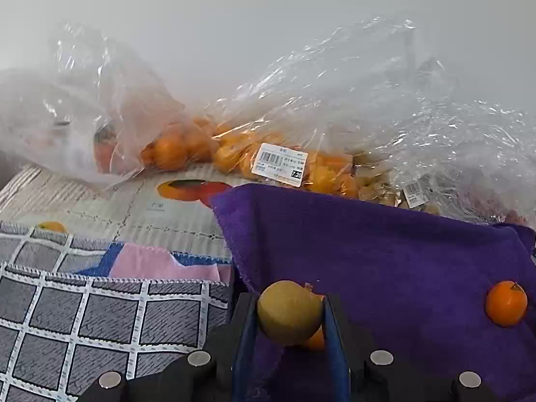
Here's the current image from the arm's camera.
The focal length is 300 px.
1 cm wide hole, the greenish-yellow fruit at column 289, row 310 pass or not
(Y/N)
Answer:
N
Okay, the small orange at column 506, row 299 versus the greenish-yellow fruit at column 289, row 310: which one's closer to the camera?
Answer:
the greenish-yellow fruit
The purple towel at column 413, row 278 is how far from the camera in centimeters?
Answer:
24.4 cm
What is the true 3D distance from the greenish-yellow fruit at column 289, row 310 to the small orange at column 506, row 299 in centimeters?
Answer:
21.7 cm
